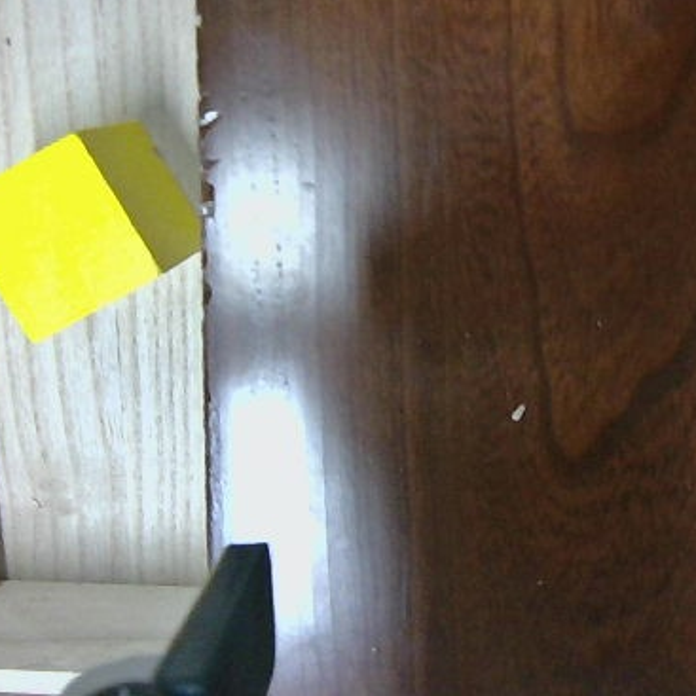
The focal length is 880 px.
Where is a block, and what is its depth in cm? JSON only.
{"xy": [88, 220], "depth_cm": 26.4}
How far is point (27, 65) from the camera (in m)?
0.303
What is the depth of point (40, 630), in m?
0.320
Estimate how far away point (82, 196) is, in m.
0.263
